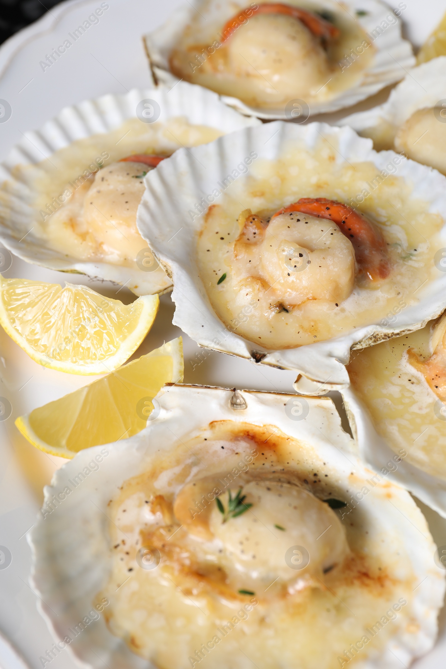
Query: At what distance from the camera does the lemon wedge at (104, 405) appear?
A) 431 mm B) 305 mm
Result: B) 305 mm
